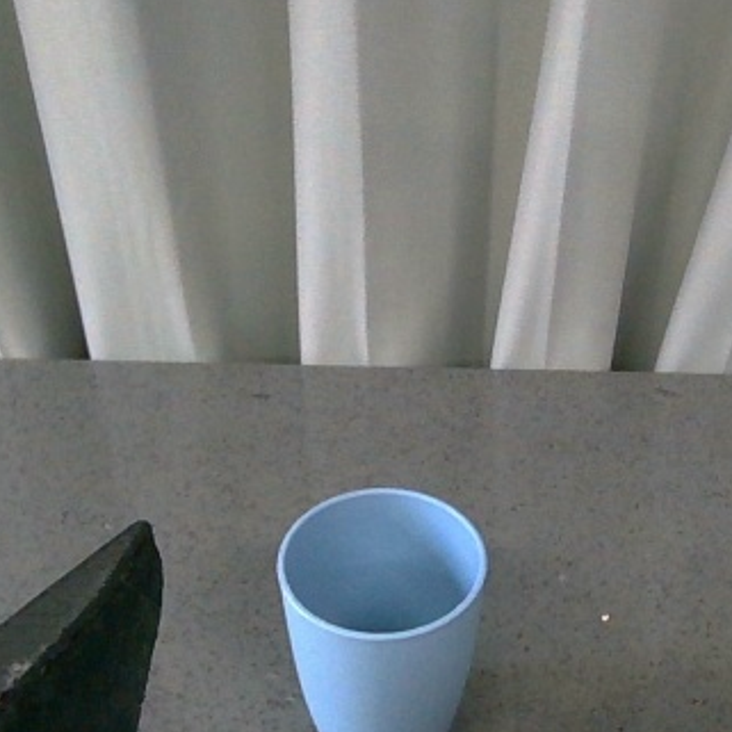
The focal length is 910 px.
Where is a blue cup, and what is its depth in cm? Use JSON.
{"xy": [384, 566], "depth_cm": 39.3}
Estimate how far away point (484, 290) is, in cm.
64.8
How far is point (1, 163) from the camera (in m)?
0.582
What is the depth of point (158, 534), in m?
0.500
